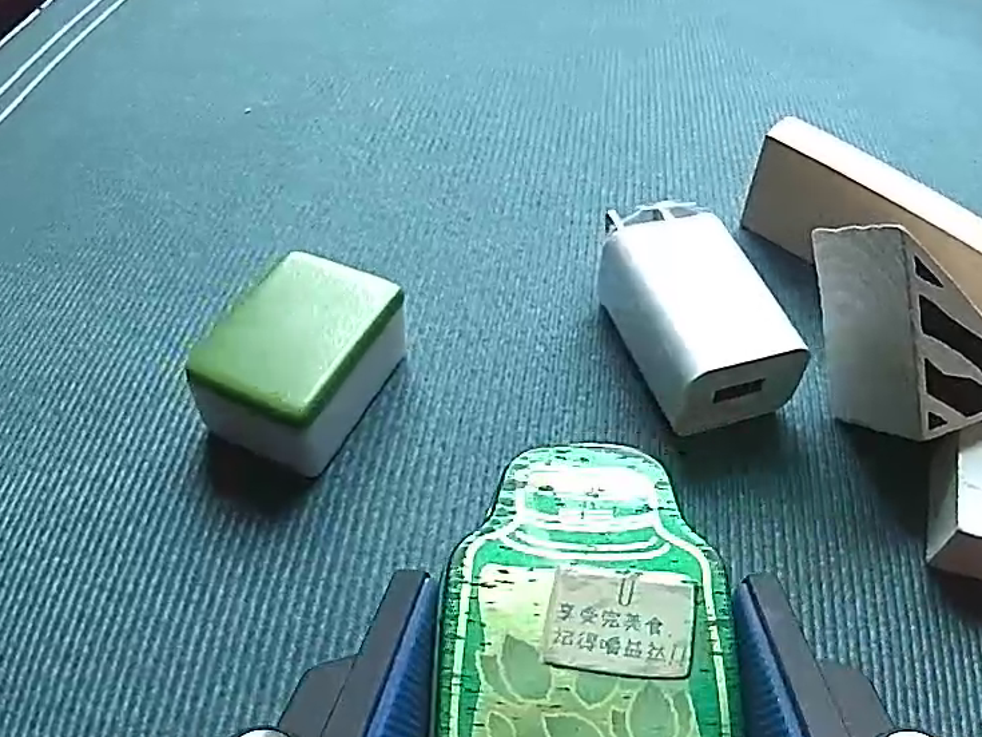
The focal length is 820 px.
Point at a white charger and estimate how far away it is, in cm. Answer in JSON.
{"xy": [698, 327], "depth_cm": 15.8}
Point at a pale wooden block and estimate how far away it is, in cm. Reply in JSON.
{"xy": [899, 254], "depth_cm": 14.1}
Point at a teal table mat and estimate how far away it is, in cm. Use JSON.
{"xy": [43, 541], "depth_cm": 13.1}
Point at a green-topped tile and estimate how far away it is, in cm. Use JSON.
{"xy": [295, 352], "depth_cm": 14.4}
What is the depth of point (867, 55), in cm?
31.3
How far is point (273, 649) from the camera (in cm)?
12.6
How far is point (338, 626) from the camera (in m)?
0.131
